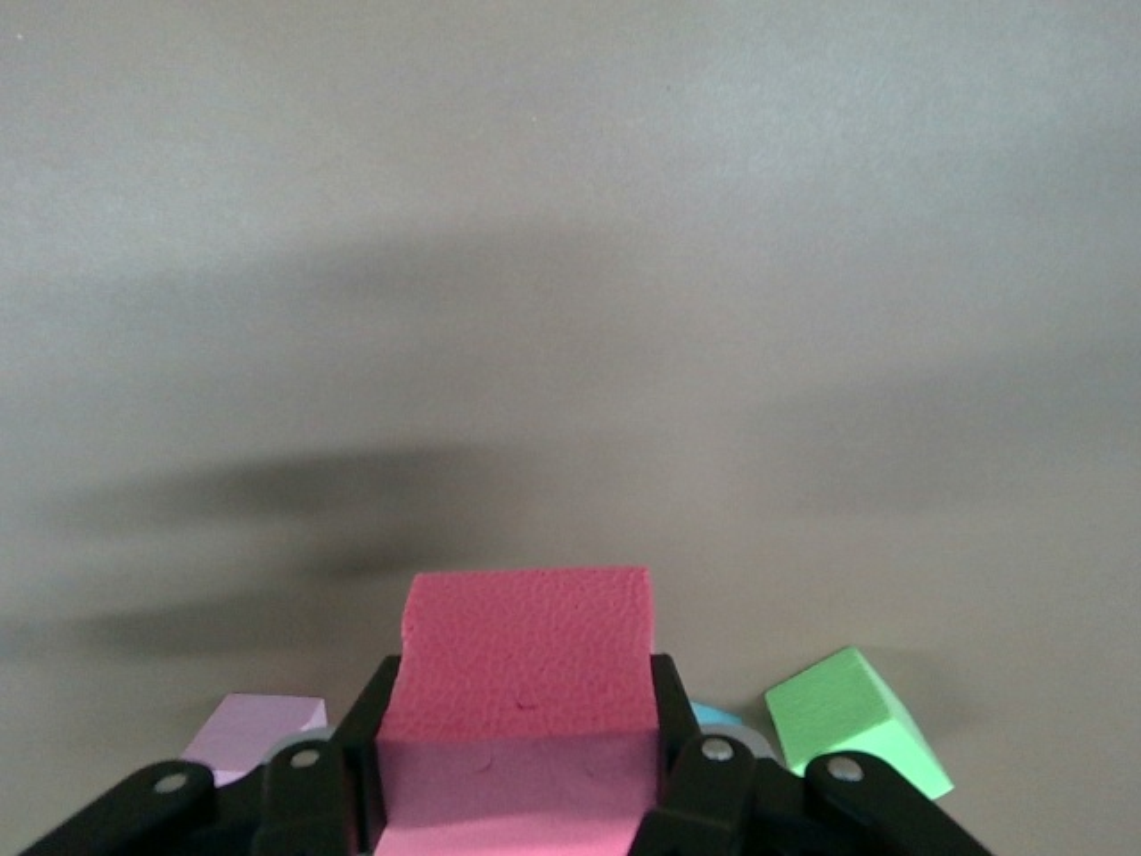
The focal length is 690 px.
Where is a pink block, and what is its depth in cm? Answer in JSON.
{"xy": [521, 721], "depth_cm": 12.7}
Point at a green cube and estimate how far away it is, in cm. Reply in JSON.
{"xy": [838, 705], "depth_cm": 36.4}
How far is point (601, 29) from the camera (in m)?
0.296
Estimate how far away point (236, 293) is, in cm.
34.0
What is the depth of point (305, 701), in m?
0.417
